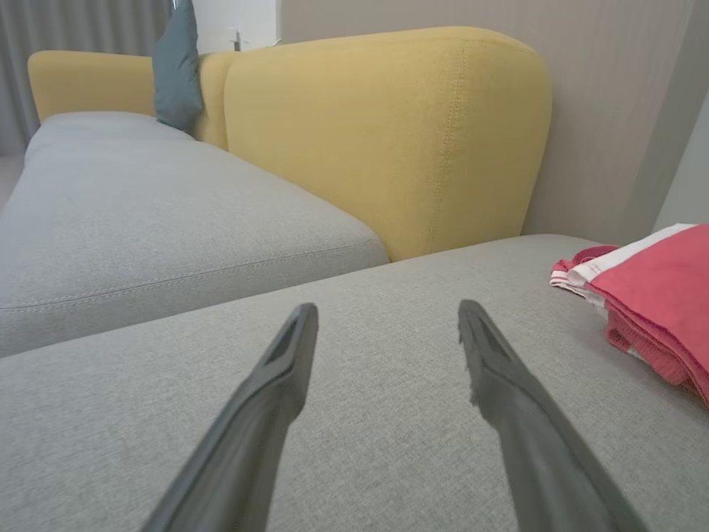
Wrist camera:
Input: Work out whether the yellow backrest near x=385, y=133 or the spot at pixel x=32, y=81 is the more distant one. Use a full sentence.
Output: Out of the yellow backrest near x=385, y=133 and the spot at pixel x=32, y=81, the one further from the camera is the spot at pixel x=32, y=81.
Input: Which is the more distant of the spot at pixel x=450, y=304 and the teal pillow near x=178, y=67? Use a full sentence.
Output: Ranking the spot at pixel x=450, y=304 and the teal pillow near x=178, y=67 by depth, the farther comes out as the teal pillow near x=178, y=67.
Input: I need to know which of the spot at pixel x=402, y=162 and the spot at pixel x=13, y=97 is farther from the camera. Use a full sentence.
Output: In this photo, of the spot at pixel x=402, y=162 and the spot at pixel x=13, y=97, the more distant one is the spot at pixel x=13, y=97.
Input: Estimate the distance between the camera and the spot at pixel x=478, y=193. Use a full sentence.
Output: The depth of the spot at pixel x=478, y=193 is 62.4 centimetres.
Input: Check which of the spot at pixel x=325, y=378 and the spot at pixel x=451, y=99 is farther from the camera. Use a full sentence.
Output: In terms of distance to the camera, between the spot at pixel x=325, y=378 and the spot at pixel x=451, y=99 the larger belongs to the spot at pixel x=451, y=99.
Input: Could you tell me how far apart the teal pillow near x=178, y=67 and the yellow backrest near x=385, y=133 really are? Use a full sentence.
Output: The distance from the teal pillow near x=178, y=67 to the yellow backrest near x=385, y=133 is 128.1 centimetres.
